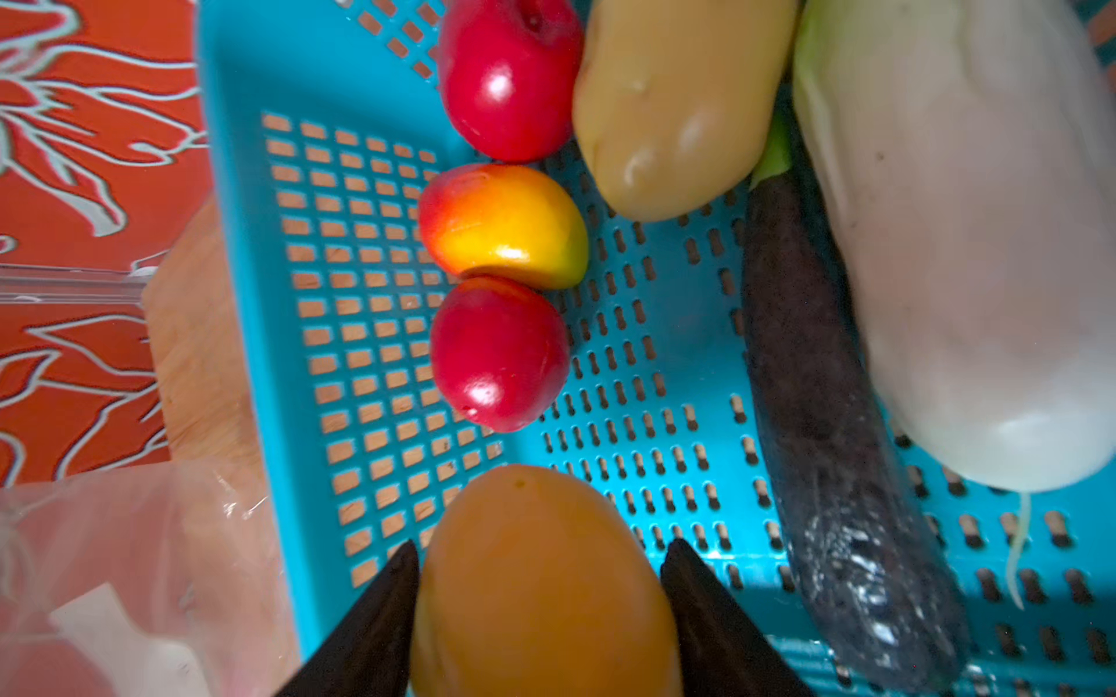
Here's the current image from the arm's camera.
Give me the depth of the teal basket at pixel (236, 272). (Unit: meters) 0.145
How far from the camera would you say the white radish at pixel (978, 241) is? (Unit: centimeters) 8.2
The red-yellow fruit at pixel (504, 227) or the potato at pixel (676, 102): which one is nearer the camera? potato
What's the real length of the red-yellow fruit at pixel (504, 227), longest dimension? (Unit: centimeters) 7.4
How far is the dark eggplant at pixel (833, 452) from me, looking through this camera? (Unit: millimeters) 108
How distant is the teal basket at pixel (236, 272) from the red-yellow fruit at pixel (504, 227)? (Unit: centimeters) 10.1
